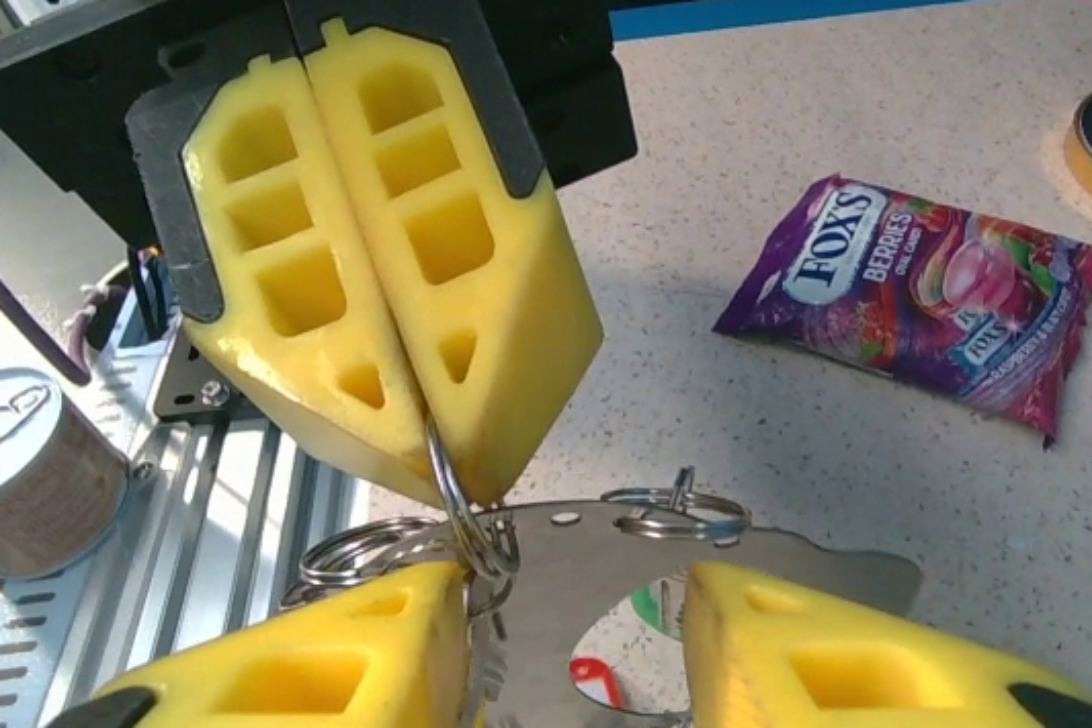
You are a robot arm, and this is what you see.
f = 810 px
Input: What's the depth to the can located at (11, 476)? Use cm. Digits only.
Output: 32.4
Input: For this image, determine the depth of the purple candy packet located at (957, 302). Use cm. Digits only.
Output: 38.9
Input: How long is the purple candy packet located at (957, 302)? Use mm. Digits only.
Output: 161
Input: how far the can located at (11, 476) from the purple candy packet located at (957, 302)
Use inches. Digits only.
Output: 16.9
